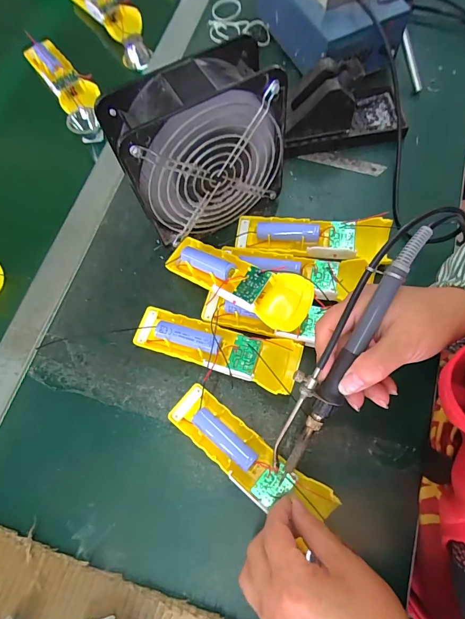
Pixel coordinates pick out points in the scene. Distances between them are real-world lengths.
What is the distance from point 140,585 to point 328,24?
0.606 meters

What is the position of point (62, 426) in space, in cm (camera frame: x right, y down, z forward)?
(-16.4, 11.5, 33.3)

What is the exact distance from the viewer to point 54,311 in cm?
37.9

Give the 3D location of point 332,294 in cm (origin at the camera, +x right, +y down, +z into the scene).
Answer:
(9.9, -1.3, 33.4)

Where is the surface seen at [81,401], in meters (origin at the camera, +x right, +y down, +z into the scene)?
(-0.148, 0.092, 0.340)

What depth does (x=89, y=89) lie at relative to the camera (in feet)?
1.619

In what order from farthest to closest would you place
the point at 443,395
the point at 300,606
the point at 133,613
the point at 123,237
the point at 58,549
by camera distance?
the point at 123,237
the point at 58,549
the point at 133,613
the point at 443,395
the point at 300,606

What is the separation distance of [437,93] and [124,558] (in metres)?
0.642

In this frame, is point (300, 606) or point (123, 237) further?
point (123, 237)

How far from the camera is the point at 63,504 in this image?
0.306 m

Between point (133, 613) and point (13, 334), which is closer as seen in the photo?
point (133, 613)

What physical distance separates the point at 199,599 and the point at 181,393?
173mm

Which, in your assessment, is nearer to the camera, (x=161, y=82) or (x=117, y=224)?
(x=161, y=82)

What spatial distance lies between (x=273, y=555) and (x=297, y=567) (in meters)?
0.017

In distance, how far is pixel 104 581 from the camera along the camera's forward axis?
0.273 m

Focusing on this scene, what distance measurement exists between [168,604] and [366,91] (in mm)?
590

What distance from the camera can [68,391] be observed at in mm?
345

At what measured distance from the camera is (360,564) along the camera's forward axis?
0.669 feet

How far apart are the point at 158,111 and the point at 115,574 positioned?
0.377m

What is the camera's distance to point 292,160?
0.431 m

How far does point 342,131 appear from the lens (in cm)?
42.7

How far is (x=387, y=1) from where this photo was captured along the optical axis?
42.4 cm

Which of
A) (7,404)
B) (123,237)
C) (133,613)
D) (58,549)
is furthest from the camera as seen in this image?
(123,237)
